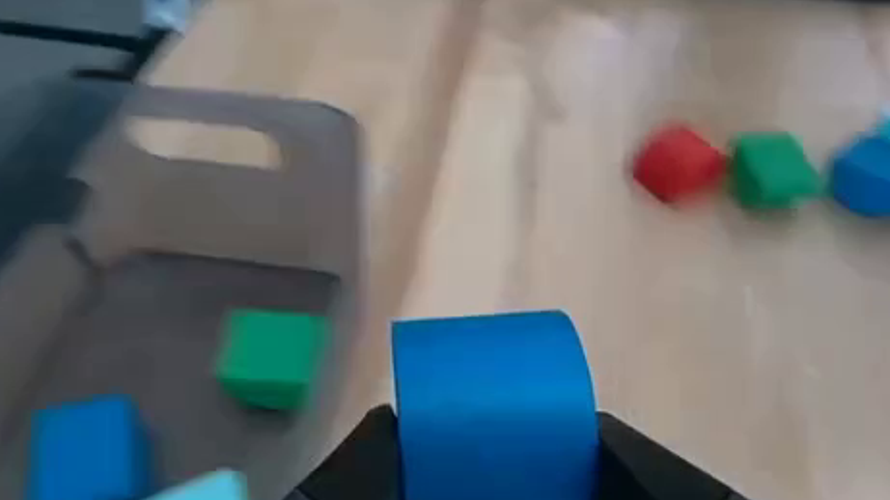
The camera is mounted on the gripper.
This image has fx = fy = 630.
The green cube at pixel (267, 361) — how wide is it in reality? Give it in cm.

3.6 cm.

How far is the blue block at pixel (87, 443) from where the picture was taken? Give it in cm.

20.1 cm.

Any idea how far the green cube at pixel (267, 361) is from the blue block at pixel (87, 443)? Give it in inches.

2.5 in.

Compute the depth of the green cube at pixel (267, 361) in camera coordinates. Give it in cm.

22.8 cm.

